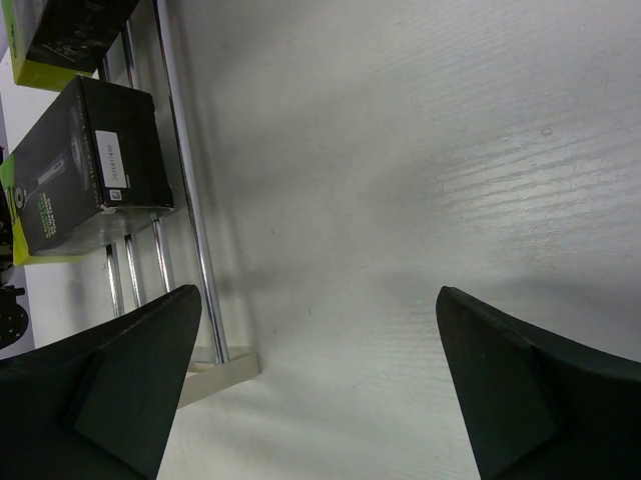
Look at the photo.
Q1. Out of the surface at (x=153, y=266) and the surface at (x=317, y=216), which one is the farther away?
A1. The surface at (x=153, y=266)

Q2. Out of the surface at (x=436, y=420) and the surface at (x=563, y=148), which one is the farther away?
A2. The surface at (x=436, y=420)

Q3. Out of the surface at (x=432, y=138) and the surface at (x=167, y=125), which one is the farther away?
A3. The surface at (x=167, y=125)

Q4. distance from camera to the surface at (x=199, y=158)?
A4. Approximately 314 mm

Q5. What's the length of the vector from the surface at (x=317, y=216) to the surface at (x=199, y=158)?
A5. Approximately 133 mm

